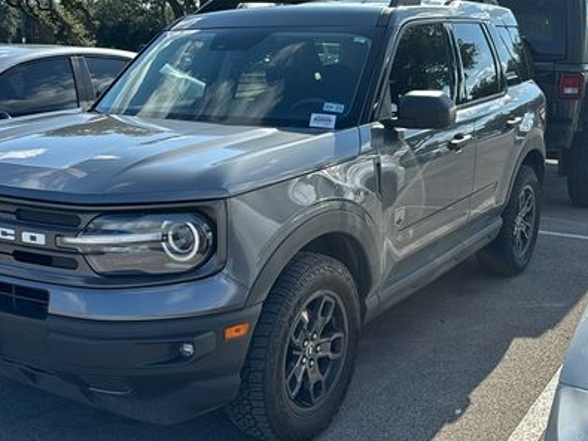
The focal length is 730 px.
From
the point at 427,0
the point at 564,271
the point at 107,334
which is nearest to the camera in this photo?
the point at 107,334

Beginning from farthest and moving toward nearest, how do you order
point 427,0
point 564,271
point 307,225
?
point 564,271 > point 427,0 > point 307,225

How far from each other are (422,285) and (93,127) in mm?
1965

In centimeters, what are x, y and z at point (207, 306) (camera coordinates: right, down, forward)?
(-30, 30, 253)

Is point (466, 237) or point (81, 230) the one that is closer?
point (81, 230)

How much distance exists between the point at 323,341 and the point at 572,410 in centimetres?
147

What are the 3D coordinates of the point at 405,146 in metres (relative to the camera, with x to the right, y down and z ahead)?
(0.55, -0.36, 3.64)

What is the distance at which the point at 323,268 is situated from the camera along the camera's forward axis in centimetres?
305

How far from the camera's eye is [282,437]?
298 cm

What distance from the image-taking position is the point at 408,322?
4647 millimetres

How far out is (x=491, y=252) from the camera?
535 cm

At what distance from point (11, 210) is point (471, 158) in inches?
108

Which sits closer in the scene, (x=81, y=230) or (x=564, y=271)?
(x=81, y=230)

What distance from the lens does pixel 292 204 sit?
287 cm

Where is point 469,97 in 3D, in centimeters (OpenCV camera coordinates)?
(105, -74, 448)

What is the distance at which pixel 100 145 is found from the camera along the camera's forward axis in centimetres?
295

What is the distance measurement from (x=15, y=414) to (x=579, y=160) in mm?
6356

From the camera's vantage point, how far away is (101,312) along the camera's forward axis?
246cm

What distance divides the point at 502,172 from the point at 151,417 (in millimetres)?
3159

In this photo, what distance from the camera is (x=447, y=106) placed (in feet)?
11.0

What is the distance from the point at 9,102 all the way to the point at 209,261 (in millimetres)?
3299

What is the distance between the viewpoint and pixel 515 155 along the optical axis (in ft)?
16.8

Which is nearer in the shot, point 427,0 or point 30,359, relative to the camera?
point 30,359
